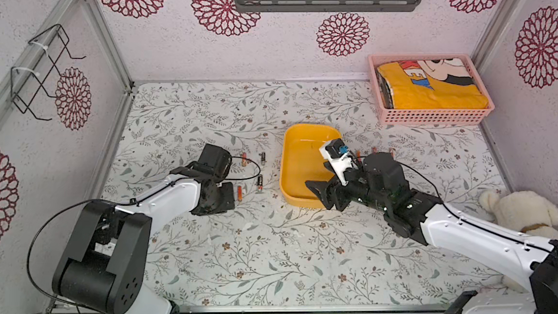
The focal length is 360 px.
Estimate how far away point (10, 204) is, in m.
0.749
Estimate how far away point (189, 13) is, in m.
1.081
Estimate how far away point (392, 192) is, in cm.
64.8
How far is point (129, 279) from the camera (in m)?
0.459
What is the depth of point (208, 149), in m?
0.766
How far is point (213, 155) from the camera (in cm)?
76.0
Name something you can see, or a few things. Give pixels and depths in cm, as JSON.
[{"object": "pink perforated plastic basket", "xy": [410, 89], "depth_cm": 109.0}, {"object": "yellow cartoon towel", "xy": [433, 83], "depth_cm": 113.8}]
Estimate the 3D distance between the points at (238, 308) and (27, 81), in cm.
66.6
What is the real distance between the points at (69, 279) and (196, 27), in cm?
82.5
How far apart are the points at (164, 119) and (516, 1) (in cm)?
109.7
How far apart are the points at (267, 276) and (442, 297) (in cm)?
39.8
